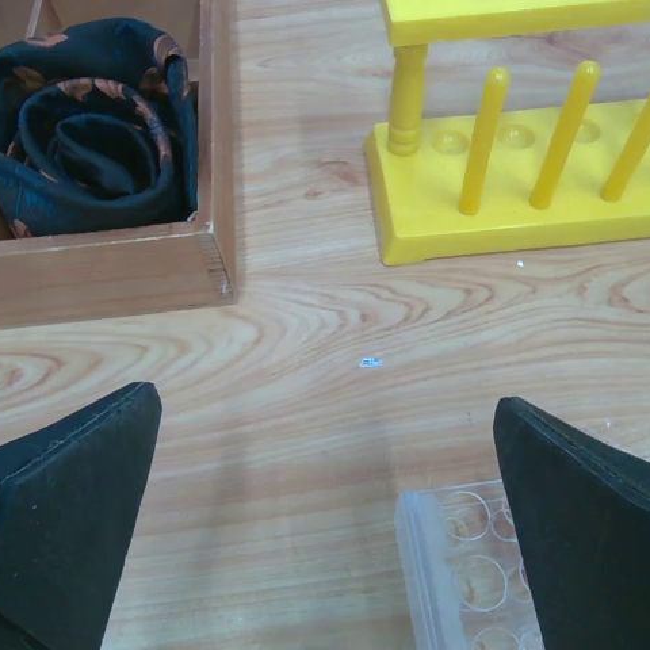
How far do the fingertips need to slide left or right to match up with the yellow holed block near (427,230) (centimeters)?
4.1 centimeters right
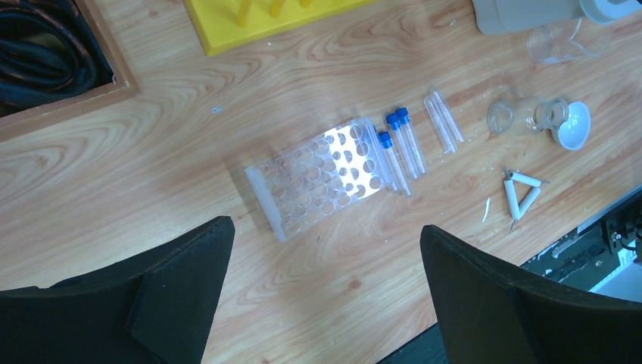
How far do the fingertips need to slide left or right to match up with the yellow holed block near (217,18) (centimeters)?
10.0 centimeters left
